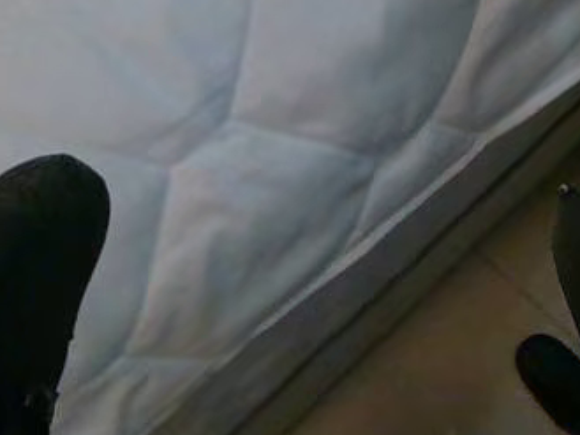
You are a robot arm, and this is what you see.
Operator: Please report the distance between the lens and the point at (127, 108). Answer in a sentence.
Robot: The camera is separated from the point at (127, 108) by 29.9 centimetres.
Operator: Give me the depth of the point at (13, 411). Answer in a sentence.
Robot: The point at (13, 411) appears at a camera distance of 7.4 centimetres.
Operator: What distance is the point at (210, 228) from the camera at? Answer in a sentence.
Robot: From where the picture was taken, the point at (210, 228) is about 31.0 centimetres away.
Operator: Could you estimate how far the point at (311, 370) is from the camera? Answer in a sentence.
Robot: The range from the camera to the point at (311, 370) is 58.0 centimetres.
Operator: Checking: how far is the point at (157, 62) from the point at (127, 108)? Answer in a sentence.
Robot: The distance of the point at (157, 62) from the point at (127, 108) is about 2.4 centimetres.
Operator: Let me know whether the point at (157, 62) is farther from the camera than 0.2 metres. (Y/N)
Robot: Y
